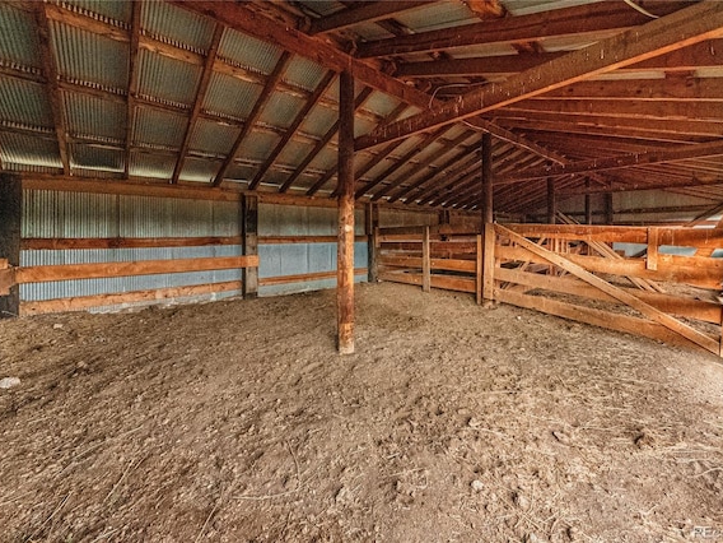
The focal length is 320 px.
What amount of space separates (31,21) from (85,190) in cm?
221

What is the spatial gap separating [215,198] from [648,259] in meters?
6.08

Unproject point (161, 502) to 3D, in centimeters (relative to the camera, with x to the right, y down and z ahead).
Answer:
(-96, 111, 156)

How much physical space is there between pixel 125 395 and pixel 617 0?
430cm

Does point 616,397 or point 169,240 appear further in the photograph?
point 169,240

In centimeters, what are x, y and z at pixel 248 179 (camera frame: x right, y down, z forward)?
(-207, -170, 594)

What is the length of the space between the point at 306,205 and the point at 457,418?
17.7ft

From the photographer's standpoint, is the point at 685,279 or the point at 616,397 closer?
the point at 616,397

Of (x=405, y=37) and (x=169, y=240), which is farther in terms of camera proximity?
(x=169, y=240)

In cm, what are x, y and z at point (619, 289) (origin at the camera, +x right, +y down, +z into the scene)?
(290, 20, 353)

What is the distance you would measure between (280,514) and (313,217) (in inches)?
233

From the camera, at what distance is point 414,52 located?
3.02 metres

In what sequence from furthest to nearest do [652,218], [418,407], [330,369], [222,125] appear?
1. [652,218]
2. [222,125]
3. [330,369]
4. [418,407]

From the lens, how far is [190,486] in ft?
5.45

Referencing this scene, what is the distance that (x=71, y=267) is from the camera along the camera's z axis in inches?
172

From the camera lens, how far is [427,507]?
1.53 m

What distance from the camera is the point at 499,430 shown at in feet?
6.75

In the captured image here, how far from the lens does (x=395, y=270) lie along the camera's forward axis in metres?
7.00

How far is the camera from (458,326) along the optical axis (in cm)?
403

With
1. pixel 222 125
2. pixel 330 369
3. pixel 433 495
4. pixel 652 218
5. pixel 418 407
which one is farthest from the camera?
pixel 652 218

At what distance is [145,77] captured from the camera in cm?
348

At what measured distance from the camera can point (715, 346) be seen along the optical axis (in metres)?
2.90

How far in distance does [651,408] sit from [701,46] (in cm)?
249
